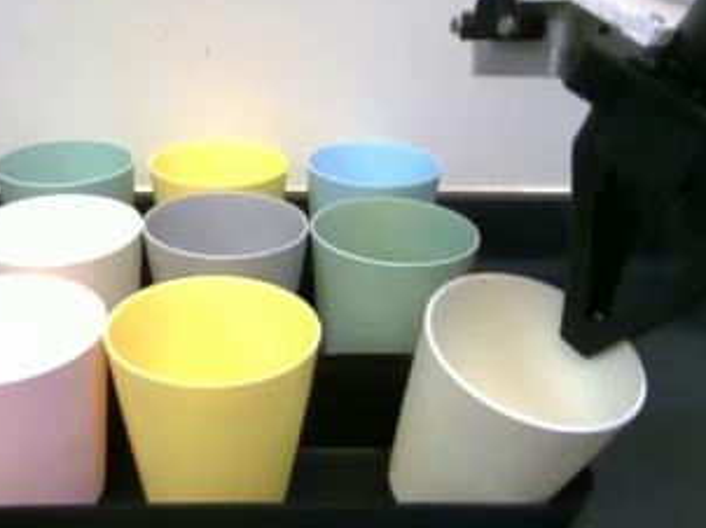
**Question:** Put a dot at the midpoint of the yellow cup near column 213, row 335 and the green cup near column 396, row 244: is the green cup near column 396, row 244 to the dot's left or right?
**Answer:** Right

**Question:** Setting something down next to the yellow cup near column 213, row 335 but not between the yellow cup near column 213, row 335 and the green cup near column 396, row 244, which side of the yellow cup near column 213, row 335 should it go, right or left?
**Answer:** Left

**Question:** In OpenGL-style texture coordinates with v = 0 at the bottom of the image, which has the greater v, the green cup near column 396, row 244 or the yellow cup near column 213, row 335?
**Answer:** The green cup

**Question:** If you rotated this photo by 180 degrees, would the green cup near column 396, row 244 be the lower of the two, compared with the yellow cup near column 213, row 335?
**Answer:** Yes

